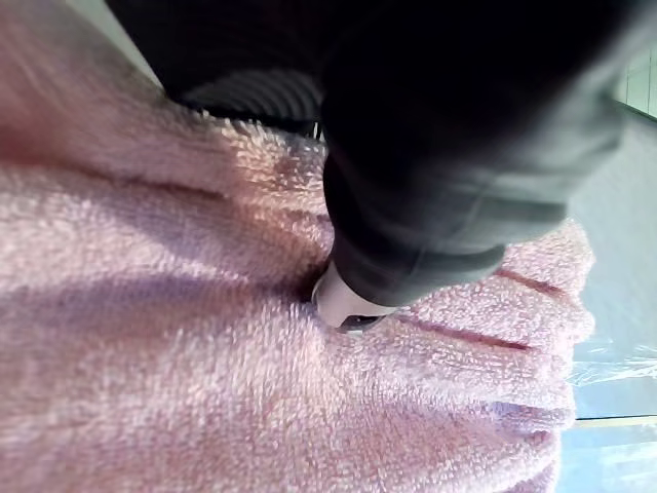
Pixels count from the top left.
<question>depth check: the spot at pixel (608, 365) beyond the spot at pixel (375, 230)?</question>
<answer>yes</answer>
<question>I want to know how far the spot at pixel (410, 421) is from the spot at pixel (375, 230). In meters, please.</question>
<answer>0.078 metres</answer>
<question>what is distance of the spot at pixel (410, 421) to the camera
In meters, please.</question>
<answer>0.113 metres</answer>
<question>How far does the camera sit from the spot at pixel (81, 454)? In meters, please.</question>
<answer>0.114 metres</answer>
